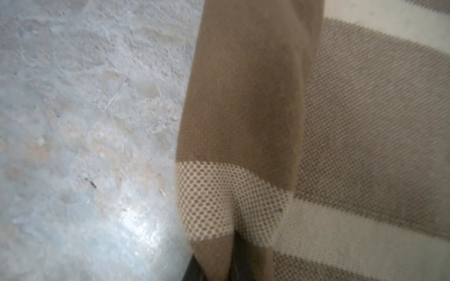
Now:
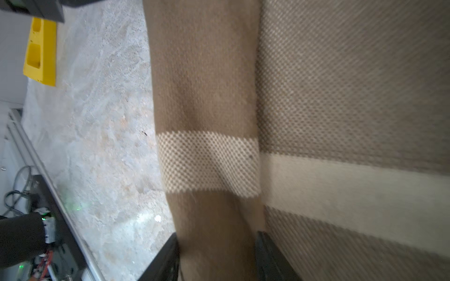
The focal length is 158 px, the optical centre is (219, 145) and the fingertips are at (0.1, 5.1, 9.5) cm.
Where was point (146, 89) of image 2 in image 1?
[111, 114]
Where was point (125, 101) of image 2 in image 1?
[53, 115]
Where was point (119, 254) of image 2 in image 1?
out of view
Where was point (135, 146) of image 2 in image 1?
[60, 200]
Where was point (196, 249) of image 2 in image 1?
out of view
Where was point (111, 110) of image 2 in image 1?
[5, 117]
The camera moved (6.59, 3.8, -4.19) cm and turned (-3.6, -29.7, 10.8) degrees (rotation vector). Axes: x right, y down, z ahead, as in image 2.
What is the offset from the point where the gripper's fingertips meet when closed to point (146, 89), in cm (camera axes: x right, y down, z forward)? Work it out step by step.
Match in image 1: (111, 114)
Lens distortion: small
Without the rotation = (111, 114) rotated by (3.6, 29.7, -10.8) degrees = (201, 120)
Parallax in x = 201 - 146 = 55 px
Pixels from centre = 201 - 219 = -18 px
Depth = (focal length * move right - pixels from centre * move ahead) / parallax = (158 * 6.59 - (-18) * (-4.19)) / 55 = (1041.22 - 75.42) / 55 = 965.8 / 55 = 17.6 cm
Right of the camera ≈ -8.1 cm
Down from the camera ≈ -5.8 cm
Offset = (right, down, depth) - fingertips = (-8.1, -5.8, 17.6) - (0.1, 5.1, 9.5) = (-8.2, -10.9, 8.1) cm
Between the fingers? no
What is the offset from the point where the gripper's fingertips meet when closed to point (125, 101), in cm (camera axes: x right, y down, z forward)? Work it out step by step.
Match in image 1: (53, 115)
Lens distortion: small
Without the rotation = (53, 115) rotated by (3.6, 29.7, -10.8) degrees = (168, 131)
Parallax in x = 168 - 125 = 43 px
Pixels from centre = 168 - 219 = -51 px
Depth = (focal length * move right - pixels from centre * move ahead) / parallax = (158 * 6.59 - (-51) * (-4.19)) / 43 = (1041.22 - 213.69) / 43 = 827.53 / 43 = 19.2 cm
Right of the camera ≈ -11.5 cm
Down from the camera ≈ -5.0 cm
Offset = (right, down, depth) - fingertips = (-11.5, -5.0, 19.2) - (0.1, 5.1, 9.5) = (-11.6, -10.1, 9.7) cm
Between the fingers? no
